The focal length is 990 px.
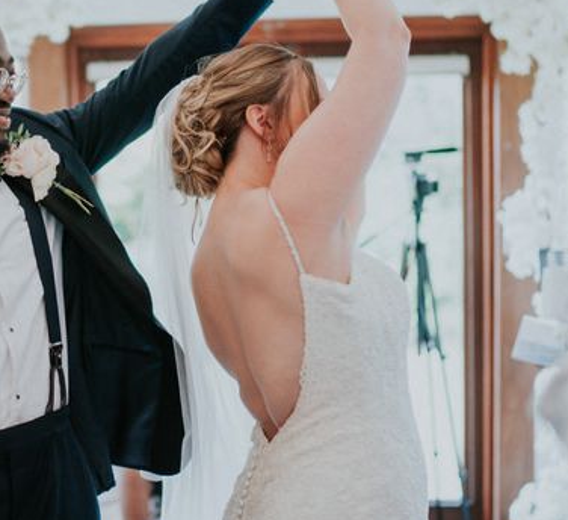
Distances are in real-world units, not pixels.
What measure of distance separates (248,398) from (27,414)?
1.33ft

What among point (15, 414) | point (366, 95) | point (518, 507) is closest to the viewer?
point (366, 95)

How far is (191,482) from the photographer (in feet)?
6.52

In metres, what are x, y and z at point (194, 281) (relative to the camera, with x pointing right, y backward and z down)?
(-0.14, -1.55, 0.03)

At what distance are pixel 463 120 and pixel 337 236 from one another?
3.57 m

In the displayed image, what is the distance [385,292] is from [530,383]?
325cm

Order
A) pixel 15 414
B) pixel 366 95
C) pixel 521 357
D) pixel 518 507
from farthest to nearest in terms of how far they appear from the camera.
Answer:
pixel 518 507 → pixel 521 357 → pixel 15 414 → pixel 366 95

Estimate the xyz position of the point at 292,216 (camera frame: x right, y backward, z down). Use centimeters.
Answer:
(1, -142, -6)

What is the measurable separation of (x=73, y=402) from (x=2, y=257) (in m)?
0.29

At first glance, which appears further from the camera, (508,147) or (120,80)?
(508,147)

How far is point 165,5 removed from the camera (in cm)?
482

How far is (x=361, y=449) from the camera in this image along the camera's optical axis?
59.1 inches

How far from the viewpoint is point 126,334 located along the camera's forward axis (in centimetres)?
183

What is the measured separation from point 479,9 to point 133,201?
197cm

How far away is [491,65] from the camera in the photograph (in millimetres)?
4672

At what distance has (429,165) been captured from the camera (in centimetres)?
493

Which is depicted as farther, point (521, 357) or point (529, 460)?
point (529, 460)

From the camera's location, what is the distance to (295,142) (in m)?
1.40

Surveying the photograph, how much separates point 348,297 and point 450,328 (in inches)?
141

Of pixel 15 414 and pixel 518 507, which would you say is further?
pixel 518 507

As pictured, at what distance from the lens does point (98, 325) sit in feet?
5.99

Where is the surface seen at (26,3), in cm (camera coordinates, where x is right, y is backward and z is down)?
(-114, -431, -113)

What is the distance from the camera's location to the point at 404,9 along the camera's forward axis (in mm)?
4733
